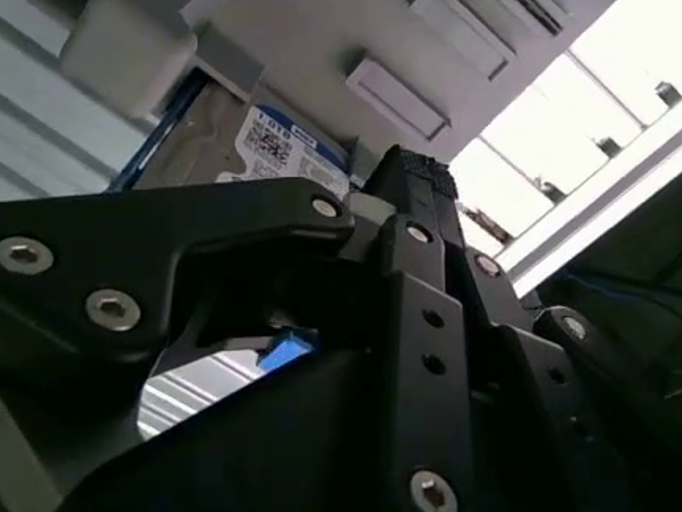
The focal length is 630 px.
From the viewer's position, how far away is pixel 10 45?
324 mm

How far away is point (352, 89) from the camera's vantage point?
30.8 centimetres

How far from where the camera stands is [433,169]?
166mm

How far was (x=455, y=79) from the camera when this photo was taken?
0.31 m

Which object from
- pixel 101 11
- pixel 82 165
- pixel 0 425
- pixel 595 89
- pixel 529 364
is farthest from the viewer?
pixel 82 165

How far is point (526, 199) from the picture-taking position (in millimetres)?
359

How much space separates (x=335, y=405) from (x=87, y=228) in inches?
1.52

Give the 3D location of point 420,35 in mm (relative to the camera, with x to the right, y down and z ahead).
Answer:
(39, -107, 298)

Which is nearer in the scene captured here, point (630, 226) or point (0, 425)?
point (0, 425)

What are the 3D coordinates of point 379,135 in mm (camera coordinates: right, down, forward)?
(21, -64, 330)

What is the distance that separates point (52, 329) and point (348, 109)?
271 mm

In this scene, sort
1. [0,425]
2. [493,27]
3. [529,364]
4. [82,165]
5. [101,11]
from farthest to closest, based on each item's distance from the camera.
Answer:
[82,165], [493,27], [101,11], [529,364], [0,425]

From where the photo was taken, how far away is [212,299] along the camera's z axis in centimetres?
10.2

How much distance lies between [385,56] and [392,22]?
0.65 inches

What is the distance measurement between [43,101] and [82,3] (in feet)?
0.28

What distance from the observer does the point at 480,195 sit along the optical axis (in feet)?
1.18

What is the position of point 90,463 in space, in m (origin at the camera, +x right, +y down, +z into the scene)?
(-0.026, 0.021, 0.067)

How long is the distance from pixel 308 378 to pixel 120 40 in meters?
0.13

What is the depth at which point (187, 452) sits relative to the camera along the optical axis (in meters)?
0.07

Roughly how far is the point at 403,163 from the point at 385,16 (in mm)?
164

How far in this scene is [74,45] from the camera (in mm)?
176

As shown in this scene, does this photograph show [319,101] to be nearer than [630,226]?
Yes
